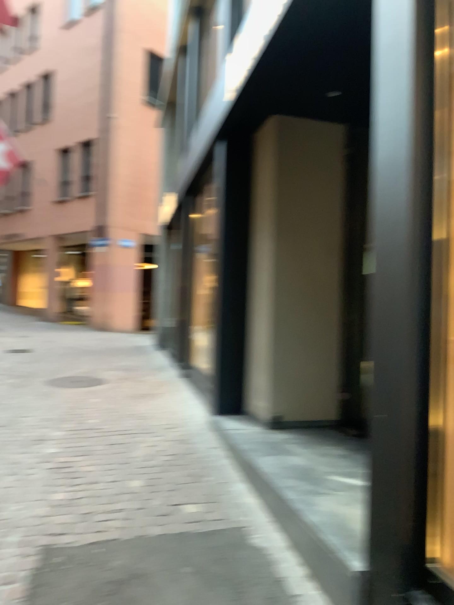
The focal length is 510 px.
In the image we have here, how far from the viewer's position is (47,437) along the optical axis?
403 cm

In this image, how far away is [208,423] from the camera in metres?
4.57

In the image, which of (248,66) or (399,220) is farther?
(248,66)

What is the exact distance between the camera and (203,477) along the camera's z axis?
334 cm

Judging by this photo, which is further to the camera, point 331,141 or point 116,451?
point 331,141

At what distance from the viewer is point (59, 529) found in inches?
102

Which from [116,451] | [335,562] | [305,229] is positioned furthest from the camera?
[305,229]

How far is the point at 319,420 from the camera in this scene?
167 inches

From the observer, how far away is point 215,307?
473 cm

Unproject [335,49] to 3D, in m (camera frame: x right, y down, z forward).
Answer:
(0.68, -1.53, 3.15)

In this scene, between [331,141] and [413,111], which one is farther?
[331,141]

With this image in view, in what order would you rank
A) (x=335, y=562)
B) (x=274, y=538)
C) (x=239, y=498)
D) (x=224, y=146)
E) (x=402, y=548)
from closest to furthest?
(x=402, y=548)
(x=335, y=562)
(x=274, y=538)
(x=239, y=498)
(x=224, y=146)

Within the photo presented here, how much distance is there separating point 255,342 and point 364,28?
7.87ft

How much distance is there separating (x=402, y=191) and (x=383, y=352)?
53 cm

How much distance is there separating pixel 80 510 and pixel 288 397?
1.96m

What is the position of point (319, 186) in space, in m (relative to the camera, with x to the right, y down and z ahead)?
(0.80, -0.94, 4.35)

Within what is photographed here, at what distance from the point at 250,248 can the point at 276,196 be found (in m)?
0.61

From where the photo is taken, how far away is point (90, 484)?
124 inches

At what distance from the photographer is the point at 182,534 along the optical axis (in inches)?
102

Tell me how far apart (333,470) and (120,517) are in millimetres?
1226

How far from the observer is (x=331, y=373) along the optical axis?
4297mm

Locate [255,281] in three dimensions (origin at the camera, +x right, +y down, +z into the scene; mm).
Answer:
(247, -124, 4285)

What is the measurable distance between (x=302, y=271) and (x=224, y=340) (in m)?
0.97
